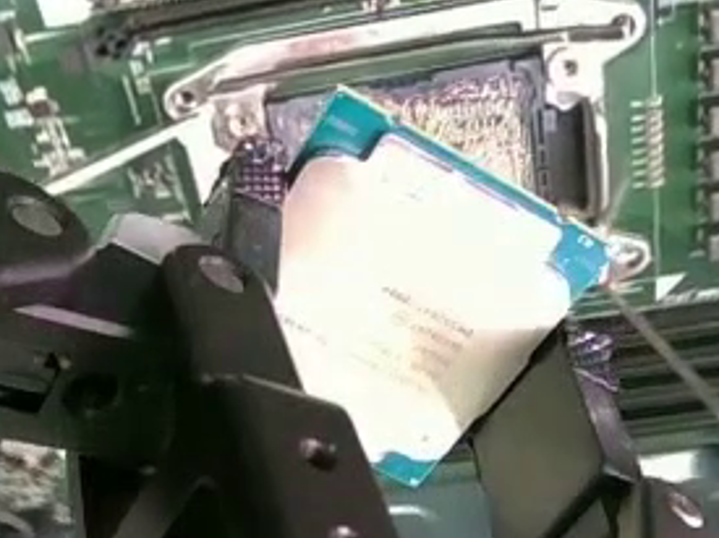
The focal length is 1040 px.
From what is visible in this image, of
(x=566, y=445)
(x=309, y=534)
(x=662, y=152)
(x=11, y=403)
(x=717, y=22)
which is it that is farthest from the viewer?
(x=662, y=152)

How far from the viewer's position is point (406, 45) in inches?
8.78

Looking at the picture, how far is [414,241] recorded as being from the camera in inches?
5.61

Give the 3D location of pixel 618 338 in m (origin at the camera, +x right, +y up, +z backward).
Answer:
(0.064, -0.017, -0.260)

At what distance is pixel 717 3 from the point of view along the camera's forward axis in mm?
217

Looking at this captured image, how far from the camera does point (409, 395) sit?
0.508 feet

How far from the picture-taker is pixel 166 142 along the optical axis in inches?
9.25

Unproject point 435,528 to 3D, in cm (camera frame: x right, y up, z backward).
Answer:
(2.0, -6.9, -27.2)

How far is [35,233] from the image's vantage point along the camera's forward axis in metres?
0.10

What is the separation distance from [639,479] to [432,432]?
0.132 ft

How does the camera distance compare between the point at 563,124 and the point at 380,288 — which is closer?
the point at 380,288

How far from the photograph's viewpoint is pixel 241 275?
113 mm

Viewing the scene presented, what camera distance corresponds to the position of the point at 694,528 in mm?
117

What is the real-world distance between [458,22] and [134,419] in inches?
5.51

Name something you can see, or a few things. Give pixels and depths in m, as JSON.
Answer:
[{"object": "cpu", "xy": [411, 299], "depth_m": 0.147}]

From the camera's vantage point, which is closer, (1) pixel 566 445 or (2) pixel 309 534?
(2) pixel 309 534

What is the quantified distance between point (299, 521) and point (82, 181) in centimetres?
17.9

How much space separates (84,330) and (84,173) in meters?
0.14
